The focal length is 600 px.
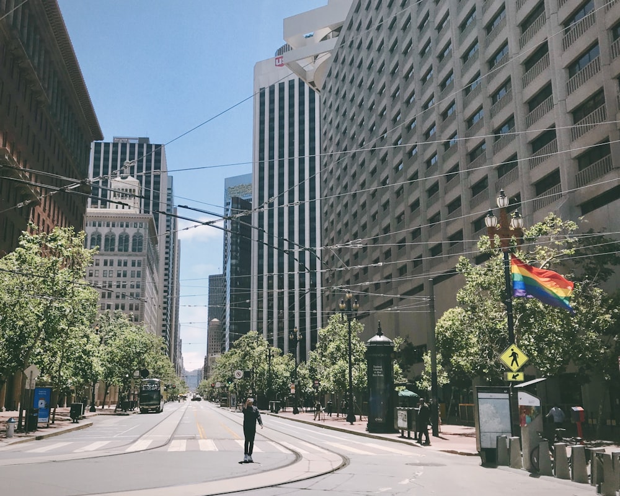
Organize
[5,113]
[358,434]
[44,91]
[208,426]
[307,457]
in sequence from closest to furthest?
[307,457] < [358,434] < [208,426] < [5,113] < [44,91]

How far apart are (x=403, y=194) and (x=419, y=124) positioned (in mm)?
7929

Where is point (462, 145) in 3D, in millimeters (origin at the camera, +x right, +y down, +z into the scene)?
(13030, -8748, 51469)

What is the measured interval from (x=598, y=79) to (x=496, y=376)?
17.3 meters

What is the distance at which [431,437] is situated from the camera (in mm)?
29844

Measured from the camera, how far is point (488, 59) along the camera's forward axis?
4831 cm

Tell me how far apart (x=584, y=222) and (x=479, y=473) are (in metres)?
21.7

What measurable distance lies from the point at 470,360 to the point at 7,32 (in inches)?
1948

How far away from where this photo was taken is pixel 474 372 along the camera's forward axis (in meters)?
32.0

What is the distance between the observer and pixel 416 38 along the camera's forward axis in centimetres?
6438

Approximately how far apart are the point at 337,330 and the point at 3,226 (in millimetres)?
33507

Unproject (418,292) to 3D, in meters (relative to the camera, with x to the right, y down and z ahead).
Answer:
(10.92, 4.53, 60.91)

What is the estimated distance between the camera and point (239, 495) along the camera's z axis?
11.4 m

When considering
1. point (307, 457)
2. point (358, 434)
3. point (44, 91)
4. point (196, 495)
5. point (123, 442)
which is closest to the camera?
point (196, 495)

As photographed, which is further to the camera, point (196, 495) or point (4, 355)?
point (4, 355)

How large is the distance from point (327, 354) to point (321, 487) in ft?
156

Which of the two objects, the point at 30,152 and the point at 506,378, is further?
the point at 30,152

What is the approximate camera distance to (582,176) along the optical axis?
35062mm

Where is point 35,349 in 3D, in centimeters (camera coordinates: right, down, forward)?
(-1640, 610, 3609)

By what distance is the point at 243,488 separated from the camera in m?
12.2

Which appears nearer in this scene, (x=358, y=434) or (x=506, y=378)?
(x=506, y=378)

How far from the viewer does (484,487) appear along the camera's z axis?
12.9 m

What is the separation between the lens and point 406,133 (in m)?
66.1
